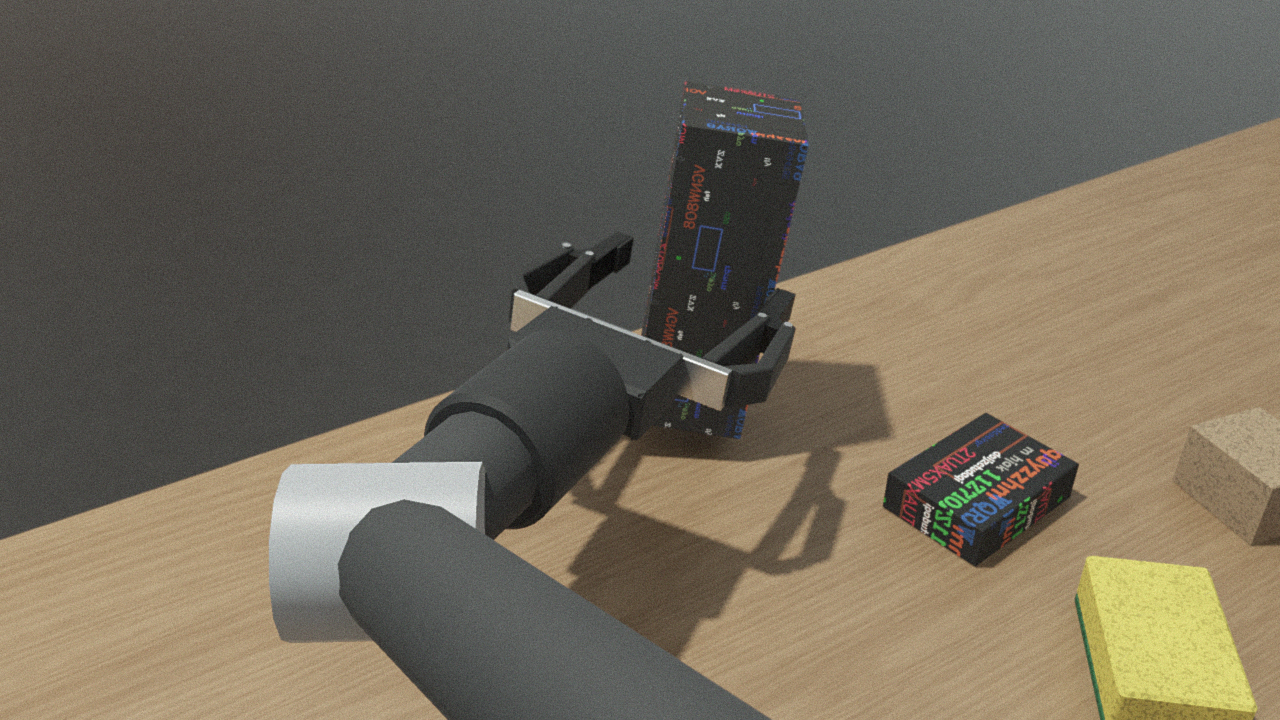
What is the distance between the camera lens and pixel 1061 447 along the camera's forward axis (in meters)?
0.782

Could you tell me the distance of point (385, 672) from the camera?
0.617 m

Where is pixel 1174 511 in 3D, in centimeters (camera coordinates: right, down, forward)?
(31.8, 9.0, 73.2)

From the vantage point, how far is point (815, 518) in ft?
2.363

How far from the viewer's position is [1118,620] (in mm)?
611

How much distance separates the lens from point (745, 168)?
2.176 ft

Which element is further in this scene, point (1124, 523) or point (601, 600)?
point (1124, 523)

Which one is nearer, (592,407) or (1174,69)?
(592,407)

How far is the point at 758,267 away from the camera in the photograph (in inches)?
27.27

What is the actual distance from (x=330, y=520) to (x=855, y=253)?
2.493 m

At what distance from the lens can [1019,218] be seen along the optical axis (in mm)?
1048

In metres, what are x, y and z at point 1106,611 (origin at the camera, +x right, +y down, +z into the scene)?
(0.234, 0.126, 0.616)

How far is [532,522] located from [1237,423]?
0.451m

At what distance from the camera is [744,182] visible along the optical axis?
0.667 metres

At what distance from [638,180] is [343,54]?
4.191 ft

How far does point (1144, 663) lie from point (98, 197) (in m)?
2.932

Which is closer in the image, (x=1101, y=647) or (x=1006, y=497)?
(x=1101, y=647)
